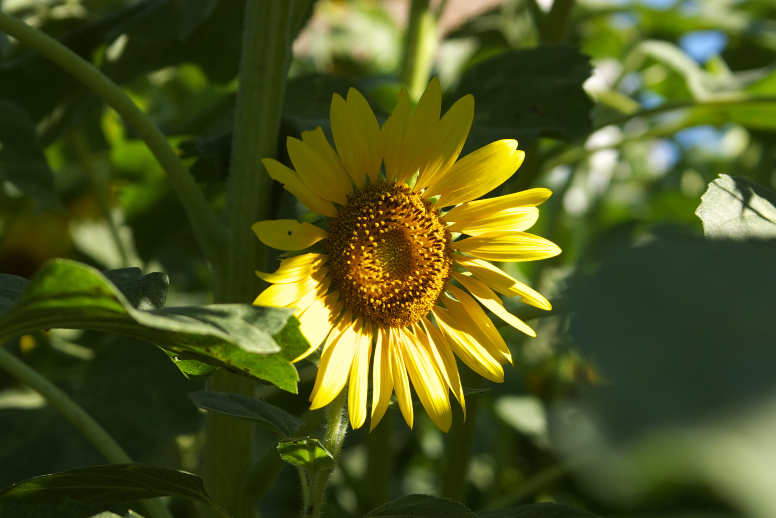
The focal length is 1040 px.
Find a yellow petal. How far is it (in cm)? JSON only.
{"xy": [497, 205], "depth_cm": 48.4}
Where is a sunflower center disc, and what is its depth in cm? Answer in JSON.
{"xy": [388, 254], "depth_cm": 51.2}
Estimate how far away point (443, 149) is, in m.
0.472
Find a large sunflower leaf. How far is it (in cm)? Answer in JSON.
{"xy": [248, 410], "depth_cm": 43.3}
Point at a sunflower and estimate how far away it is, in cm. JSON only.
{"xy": [401, 252], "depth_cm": 51.1}
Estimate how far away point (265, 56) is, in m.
0.489
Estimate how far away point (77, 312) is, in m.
0.371
